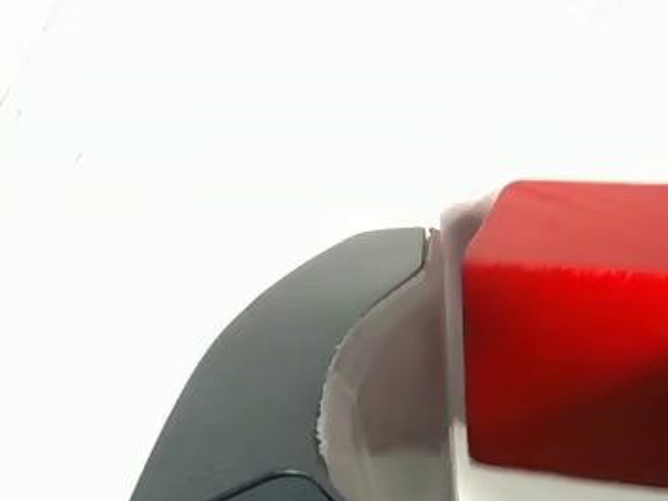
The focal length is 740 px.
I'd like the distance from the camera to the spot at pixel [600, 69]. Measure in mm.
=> 130 mm.
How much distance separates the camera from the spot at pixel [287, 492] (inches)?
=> 2.8 in.
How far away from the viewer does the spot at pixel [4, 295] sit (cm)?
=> 21.2 cm.
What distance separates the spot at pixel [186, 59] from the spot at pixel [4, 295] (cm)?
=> 9.3 cm.
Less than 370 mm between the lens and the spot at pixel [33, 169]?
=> Yes.
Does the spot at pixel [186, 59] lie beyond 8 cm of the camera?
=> Yes.
